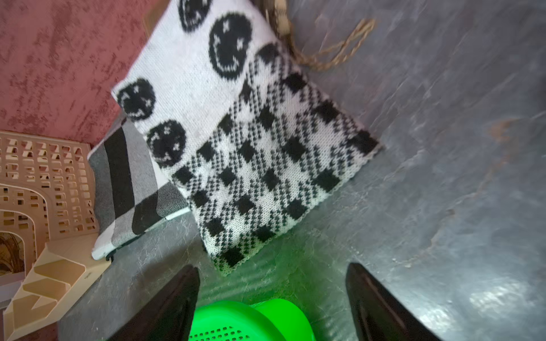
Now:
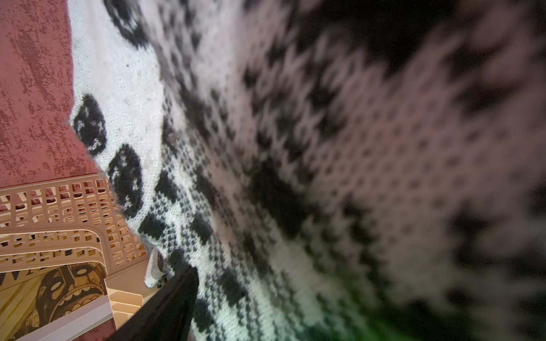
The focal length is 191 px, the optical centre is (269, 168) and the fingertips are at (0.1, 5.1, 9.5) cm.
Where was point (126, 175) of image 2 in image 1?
[169, 139]
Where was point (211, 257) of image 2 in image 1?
[230, 192]
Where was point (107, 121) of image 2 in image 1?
[158, 101]
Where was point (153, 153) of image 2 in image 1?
[202, 130]
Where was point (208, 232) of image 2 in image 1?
[233, 178]
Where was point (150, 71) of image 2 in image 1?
[226, 91]
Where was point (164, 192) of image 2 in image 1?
[203, 154]
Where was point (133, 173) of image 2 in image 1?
[177, 139]
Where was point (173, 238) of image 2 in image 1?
[198, 184]
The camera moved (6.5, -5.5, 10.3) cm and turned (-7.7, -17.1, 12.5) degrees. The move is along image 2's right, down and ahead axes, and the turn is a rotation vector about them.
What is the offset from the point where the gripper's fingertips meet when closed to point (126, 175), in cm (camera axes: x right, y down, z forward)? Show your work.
Same point in image 1: (169, 139)
Lens distortion: small
With the camera's turn undone = (169, 139) rotated by (7.7, 17.1, -12.5) degrees = (226, 131)
Disparity in x = 226 - 126 = 100 px
Pixels from centre = 226 - 269 = -43 px
Depth = (focal length * move right - pixels from centre * move ahead) / disparity = (191 * 6.5 - (-43) * 10.3) / 100 = (1241.5 - (-442.9)) / 100 = 1684.4 / 100 = 16.8 cm
Right of the camera = (x - centre x) * depth / focal length = (126 - 269) * 16.8 / 191 = -12.6 cm
Down from the camera = (y - centre y) * depth / focal length = (175 - 168) * 16.8 / 191 = 0.6 cm
Offset = (right, down, depth) - fingertips = (-12.6, 0.6, 16.8) - (0.1, 5.1, 9.5) = (-12.7, -4.5, 7.3) cm
Between the fingers? no
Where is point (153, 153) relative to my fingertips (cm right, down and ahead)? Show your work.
Same point in image 1: (202, 130)
Lens distortion: small
With the camera's turn undone = (202, 130) rotated by (7.7, 17.1, -12.5) degrees = (251, 115)
Disparity in x = 251 - 153 = 98 px
Pixels from centre = 251 - 269 = -18 px
Depth = (focal length * move right - pixels from centre * move ahead) / disparity = (191 * 6.5 - (-18) * 10.3) / 98 = (1241.5 - (-185.4)) / 98 = 1426.9 / 98 = 14.6 cm
Right of the camera = (x - centre x) * depth / focal length = (153 - 269) * 14.6 / 191 = -8.9 cm
Down from the camera = (y - centre y) * depth / focal length = (153 - 168) * 14.6 / 191 = -1.1 cm
Offset = (right, down, depth) - fingertips = (-8.9, -1.1, 14.6) - (0.1, 5.1, 9.5) = (-9.0, -6.2, 5.1) cm
Between the fingers? no
